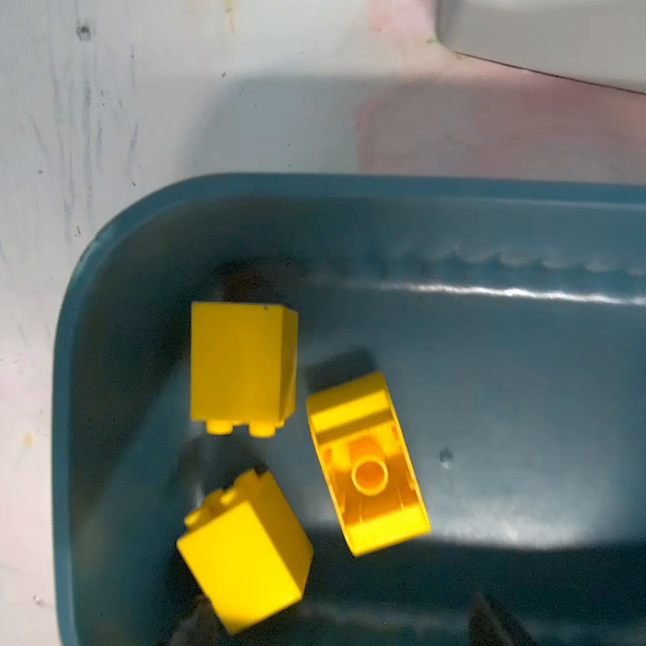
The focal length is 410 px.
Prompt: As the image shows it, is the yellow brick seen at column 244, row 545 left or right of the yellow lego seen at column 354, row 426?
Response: left

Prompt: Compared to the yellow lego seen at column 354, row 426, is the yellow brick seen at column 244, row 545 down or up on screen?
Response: down

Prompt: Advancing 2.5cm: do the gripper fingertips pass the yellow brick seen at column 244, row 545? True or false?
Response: false

